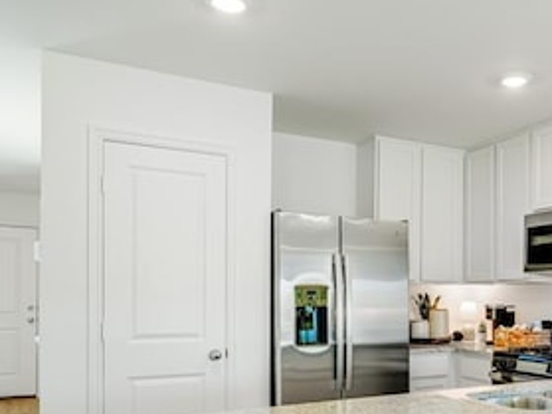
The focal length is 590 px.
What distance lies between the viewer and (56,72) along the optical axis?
3.19 m

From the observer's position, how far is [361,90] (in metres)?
3.36

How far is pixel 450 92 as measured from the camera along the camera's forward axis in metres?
3.27

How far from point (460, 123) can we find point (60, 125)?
230cm

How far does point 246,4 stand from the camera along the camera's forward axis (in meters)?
2.51

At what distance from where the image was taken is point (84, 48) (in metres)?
3.10

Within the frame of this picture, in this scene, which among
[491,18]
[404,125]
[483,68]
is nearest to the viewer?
[491,18]

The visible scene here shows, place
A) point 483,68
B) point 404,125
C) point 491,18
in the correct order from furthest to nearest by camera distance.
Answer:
point 404,125 → point 483,68 → point 491,18

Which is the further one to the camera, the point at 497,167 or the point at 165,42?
the point at 497,167

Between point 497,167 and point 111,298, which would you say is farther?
point 497,167

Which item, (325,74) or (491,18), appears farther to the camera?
(325,74)

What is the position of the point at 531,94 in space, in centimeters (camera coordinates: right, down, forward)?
(143, -64, 320)

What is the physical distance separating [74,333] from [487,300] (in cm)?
309

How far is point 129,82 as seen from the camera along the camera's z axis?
331 centimetres

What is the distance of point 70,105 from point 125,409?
1.49 m

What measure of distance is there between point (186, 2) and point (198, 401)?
1.92 metres

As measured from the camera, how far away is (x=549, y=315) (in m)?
3.93

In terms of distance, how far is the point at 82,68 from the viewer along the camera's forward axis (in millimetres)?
3233

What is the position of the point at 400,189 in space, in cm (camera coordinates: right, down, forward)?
(92, -13, 426)

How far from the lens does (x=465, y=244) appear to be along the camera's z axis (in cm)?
440

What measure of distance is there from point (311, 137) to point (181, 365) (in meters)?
1.95

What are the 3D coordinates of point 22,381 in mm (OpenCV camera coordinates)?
(-2891, 2111, 7636)

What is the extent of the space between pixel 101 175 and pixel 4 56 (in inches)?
26.8
